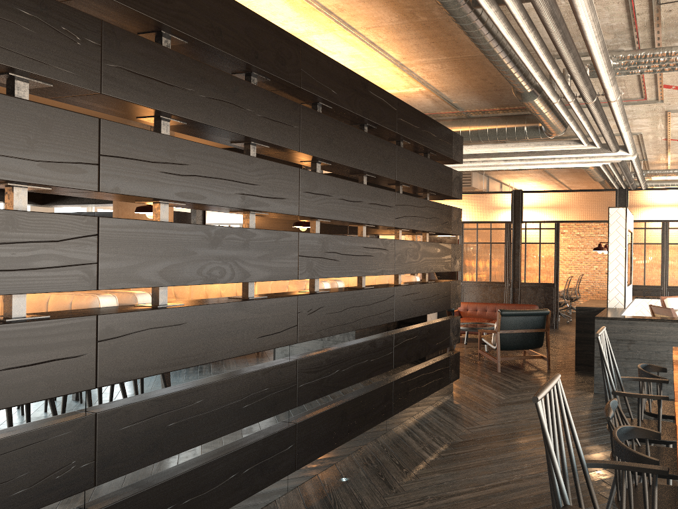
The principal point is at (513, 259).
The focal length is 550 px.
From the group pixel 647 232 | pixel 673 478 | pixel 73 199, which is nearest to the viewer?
pixel 673 478

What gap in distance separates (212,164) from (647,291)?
924cm

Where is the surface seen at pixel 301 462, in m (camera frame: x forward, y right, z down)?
(3.39, -1.30, 1.25)

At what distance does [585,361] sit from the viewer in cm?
714

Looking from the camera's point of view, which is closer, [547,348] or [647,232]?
[547,348]

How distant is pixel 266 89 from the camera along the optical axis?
336 centimetres

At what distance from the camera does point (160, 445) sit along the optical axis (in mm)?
2442

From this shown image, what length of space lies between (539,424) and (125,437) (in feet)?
10.4

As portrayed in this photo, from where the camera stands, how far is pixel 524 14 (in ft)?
9.64

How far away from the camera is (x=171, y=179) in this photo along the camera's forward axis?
2.48 m

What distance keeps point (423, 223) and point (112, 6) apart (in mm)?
2965

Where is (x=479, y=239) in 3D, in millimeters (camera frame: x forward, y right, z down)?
(11844, -732, -440)

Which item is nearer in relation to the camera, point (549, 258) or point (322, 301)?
point (322, 301)

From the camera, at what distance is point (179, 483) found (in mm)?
2542

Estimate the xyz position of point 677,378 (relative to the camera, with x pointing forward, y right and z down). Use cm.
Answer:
(304, 91, 65)

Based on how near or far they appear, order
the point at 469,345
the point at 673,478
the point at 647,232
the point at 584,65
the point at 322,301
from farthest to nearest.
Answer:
the point at 647,232 > the point at 469,345 > the point at 584,65 > the point at 322,301 > the point at 673,478

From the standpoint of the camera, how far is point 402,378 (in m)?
4.67

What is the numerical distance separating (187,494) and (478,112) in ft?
15.5

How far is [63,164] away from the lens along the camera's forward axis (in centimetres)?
204

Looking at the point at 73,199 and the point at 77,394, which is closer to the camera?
the point at 77,394

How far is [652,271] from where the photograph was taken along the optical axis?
1087 cm

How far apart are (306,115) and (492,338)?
4.43 m

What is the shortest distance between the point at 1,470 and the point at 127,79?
1518 millimetres
